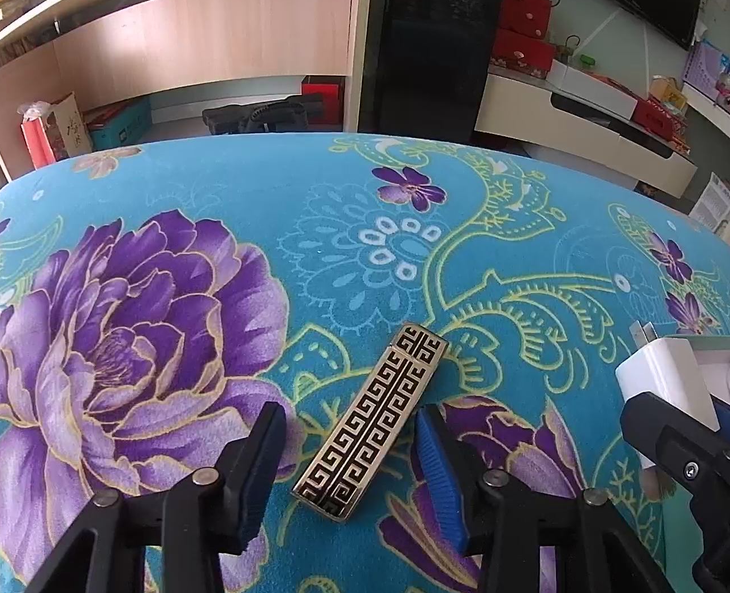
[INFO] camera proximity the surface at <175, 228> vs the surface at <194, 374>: surface at <194, 374>
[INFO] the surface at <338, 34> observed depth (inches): 36.9
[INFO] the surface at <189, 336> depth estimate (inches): 5.4
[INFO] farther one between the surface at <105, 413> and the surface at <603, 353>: surface at <603, 353>
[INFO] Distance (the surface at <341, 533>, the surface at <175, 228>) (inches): 7.0
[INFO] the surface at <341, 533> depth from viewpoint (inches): 3.9
